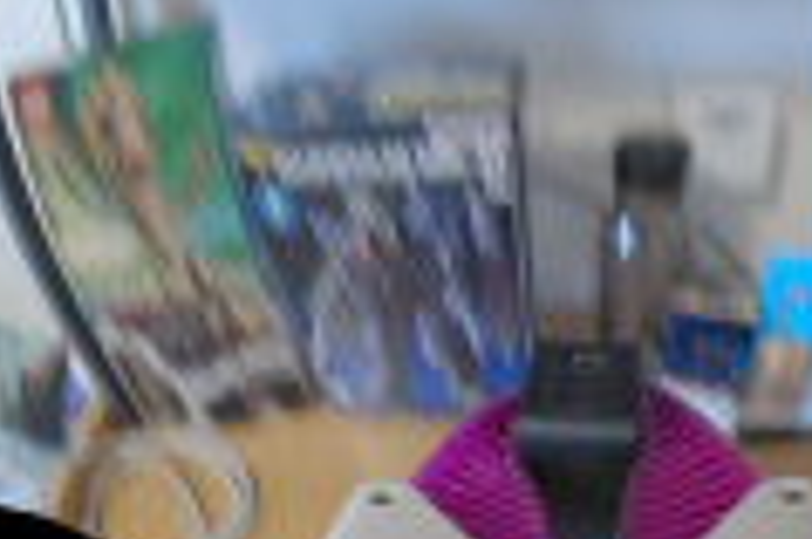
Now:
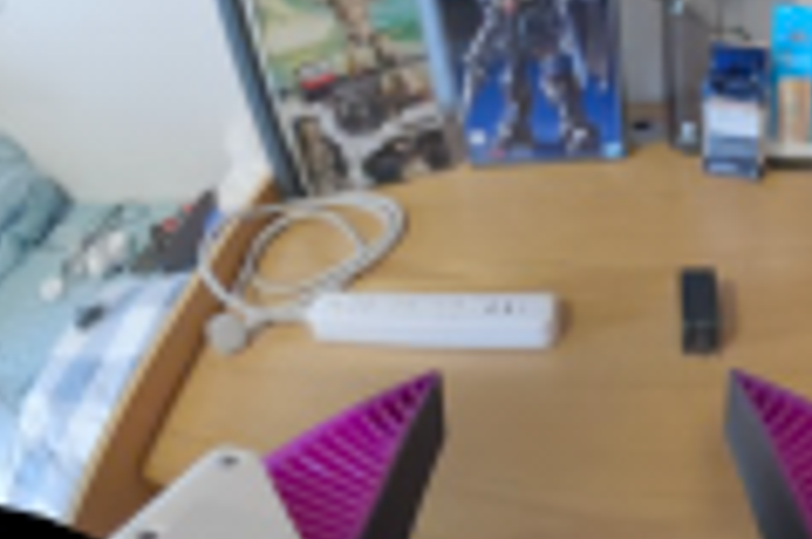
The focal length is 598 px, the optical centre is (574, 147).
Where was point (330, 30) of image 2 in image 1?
[134, 246]
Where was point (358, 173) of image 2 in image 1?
[198, 415]
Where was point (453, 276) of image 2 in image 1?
out of view
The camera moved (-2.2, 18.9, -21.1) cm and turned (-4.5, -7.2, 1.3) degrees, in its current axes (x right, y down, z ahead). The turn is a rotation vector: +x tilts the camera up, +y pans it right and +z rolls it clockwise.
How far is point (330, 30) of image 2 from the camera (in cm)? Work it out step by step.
Same point in image 1: (134, 246)
Lens distortion: too large to triangulate
Estimated depth: about 62.7 cm
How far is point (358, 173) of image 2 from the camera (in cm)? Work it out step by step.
Same point in image 1: (198, 415)
Lens distortion: too large to triangulate
Estimated depth: about 70.3 cm
